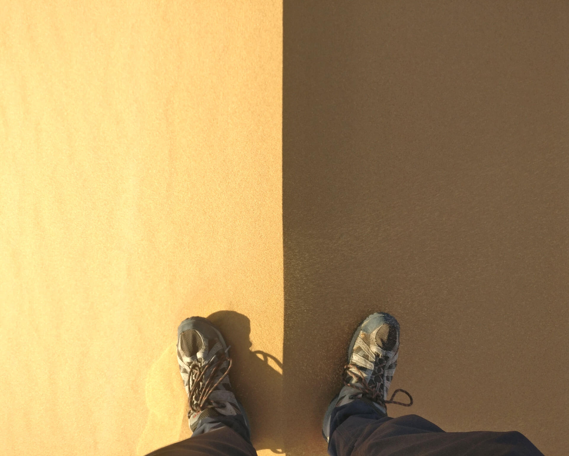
Prompt: Depth of the worn sneaker @ (369, 366) from the viewer? Tell me briefly.
Response: Its depth is about 82.8 cm.

Prompt: How far away from the viewer does pixel (518, 16) sit? Tell me briefly.
Response: I'd estimate 89.4 cm.

Prompt: Calculate the distance from the worn sneaker @ (369, 366) to pixel (197, 199). Tell me briefly.
Response: roughly 48.9 cm

Prompt: Let me know the depth of pixel (409, 299). Tell me briefly.
Response: Roughly 86.2 cm.

Prompt: I want to know how far pixel (409, 299) is from pixel (518, 16). Tell me briefly.
Response: Approximately 65.7 cm.

Prompt: what is distance of pixel (197, 199) to the camera
Tell me briefly.
Response: Close to 85.2 cm.

